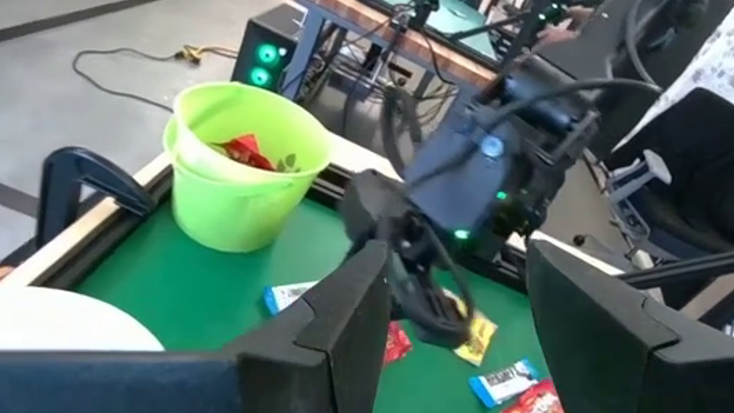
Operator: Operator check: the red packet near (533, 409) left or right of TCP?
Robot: Right.
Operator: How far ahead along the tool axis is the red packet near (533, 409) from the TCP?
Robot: 9.7 inches.
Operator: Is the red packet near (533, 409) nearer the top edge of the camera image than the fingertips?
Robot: No.
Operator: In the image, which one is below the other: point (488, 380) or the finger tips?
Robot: Point (488, 380).
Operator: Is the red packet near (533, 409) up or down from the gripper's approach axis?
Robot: Down.
